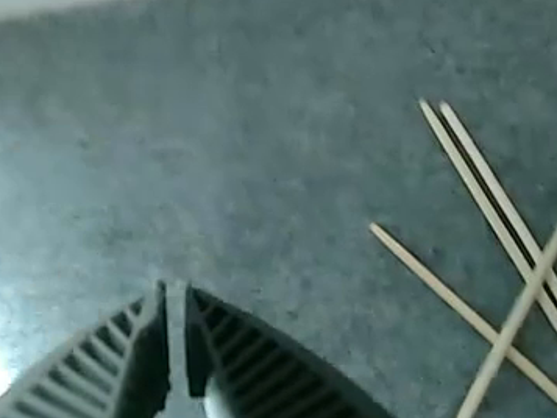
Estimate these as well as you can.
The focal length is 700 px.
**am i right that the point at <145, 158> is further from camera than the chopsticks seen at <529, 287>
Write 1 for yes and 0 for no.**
1

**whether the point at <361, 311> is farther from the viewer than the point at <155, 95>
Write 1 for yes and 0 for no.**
0

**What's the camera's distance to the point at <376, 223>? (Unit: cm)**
Roughly 36.6 cm.

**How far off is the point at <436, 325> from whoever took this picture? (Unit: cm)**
Roughly 34.2 cm.

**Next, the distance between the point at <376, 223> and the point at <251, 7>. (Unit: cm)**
Roughly 16.5 cm.

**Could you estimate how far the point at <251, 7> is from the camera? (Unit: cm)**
Roughly 43.4 cm.

